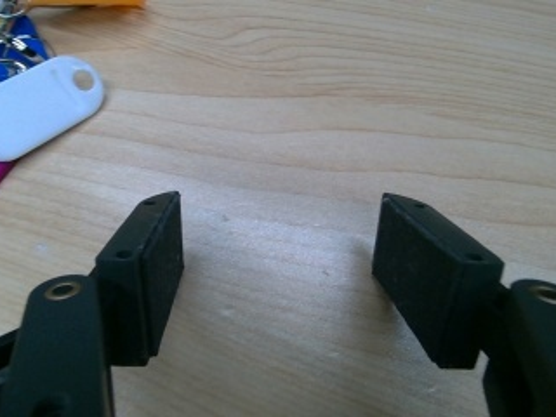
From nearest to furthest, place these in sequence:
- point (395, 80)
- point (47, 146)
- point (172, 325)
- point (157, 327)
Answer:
1. point (157, 327)
2. point (172, 325)
3. point (47, 146)
4. point (395, 80)

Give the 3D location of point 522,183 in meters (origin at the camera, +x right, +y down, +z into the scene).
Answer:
(0.080, -0.008, 0.130)

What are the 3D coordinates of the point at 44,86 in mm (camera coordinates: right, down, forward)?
(-78, -41, 119)

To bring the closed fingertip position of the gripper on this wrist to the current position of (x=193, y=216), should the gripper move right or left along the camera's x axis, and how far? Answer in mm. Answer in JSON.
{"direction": "left", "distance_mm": 26}

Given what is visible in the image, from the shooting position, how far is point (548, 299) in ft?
0.21

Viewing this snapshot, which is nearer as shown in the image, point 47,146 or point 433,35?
point 47,146

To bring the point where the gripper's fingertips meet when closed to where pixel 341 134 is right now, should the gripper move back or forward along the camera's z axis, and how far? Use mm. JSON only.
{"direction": "forward", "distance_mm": 21}

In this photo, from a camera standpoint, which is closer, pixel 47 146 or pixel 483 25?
pixel 47 146

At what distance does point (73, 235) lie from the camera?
0.361 feet

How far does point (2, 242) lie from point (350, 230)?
0.347 feet

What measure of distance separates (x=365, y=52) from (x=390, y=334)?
10.8 cm

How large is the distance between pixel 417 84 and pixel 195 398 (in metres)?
0.13

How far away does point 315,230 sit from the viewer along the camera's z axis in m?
0.12

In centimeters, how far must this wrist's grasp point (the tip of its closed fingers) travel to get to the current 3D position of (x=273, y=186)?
1.7

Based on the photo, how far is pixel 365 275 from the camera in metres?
0.11

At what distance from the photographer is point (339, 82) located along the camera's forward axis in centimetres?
14.5

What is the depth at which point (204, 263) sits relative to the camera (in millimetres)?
110

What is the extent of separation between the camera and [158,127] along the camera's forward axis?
0.13 m

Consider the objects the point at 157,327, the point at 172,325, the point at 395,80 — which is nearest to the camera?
the point at 157,327

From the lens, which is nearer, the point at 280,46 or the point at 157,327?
the point at 157,327

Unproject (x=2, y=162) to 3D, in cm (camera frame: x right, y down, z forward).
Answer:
(-9.0, -1.5, 11.6)

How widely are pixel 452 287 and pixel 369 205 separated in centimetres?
5.5

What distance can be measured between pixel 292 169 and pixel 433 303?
0.215 ft

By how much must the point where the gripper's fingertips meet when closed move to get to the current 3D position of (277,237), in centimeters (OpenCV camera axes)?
(0.0, 0.2, 0.3)

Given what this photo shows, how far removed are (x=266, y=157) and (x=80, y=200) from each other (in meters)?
0.06

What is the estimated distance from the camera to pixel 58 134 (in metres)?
0.13

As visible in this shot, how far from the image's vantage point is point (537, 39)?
0.16m
